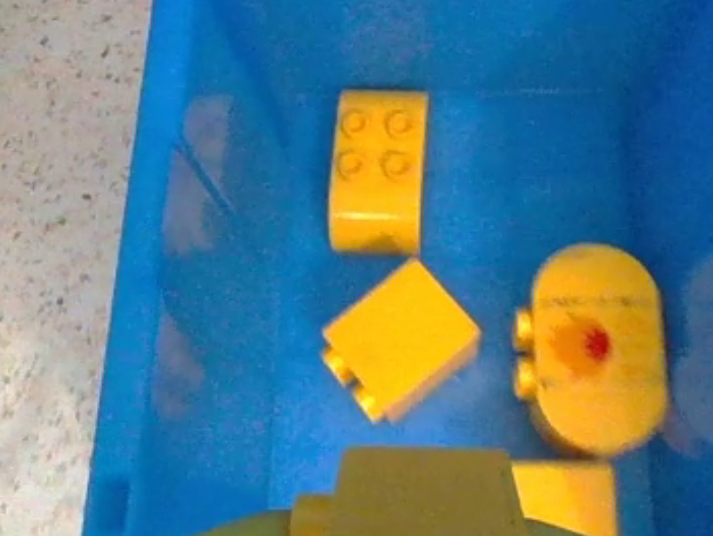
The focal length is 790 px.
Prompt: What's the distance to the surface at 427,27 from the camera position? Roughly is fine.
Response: 27 centimeters

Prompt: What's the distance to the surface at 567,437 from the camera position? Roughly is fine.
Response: 23 centimeters

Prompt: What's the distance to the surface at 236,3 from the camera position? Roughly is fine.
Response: 24 centimeters

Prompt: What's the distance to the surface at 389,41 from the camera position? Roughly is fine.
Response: 27 centimeters

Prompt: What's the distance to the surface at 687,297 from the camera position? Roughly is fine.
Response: 22 centimeters

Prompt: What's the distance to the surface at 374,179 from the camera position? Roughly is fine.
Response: 28 centimeters

